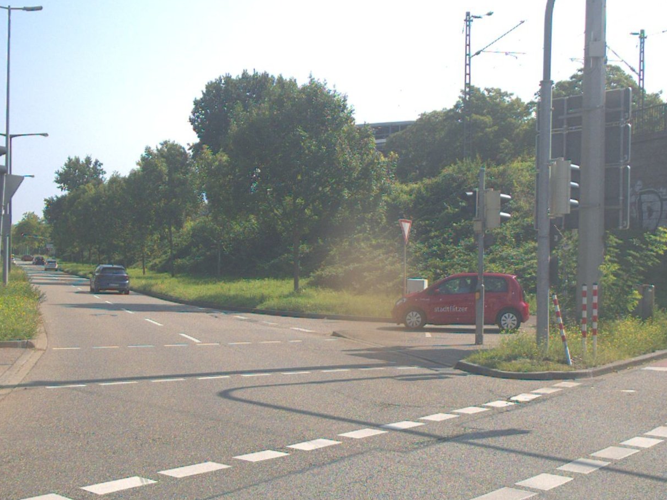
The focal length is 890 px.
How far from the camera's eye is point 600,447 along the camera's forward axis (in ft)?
26.0

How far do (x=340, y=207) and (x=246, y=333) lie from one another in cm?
1529

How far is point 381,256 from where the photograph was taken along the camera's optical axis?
3685cm

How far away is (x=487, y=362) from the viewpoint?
1432cm

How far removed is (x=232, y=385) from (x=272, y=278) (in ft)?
108

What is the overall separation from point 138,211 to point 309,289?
96.9 ft

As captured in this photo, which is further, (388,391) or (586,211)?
(586,211)

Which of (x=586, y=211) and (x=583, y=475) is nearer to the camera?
(x=583, y=475)

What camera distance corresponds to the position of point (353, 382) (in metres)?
12.3

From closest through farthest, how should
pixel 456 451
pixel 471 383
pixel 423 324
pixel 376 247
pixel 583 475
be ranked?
pixel 583 475 < pixel 456 451 < pixel 471 383 < pixel 423 324 < pixel 376 247

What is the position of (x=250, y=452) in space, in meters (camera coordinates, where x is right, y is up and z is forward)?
(-0.70, -1.61, 7.40)

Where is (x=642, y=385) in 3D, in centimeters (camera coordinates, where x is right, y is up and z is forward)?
(411, -173, 1221)

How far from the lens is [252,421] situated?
884 cm

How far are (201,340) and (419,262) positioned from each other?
17.6 metres

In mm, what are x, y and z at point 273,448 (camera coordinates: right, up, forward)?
(-520, -1630, 7647)

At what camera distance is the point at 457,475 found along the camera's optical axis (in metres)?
6.71

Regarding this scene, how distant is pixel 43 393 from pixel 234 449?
392 cm

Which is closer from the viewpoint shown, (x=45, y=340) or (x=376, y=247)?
(x=45, y=340)

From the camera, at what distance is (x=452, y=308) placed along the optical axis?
2356cm

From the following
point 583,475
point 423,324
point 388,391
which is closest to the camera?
point 583,475

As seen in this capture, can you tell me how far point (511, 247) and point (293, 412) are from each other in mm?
25902

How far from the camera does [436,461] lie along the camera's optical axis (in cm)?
718

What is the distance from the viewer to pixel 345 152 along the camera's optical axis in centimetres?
3397
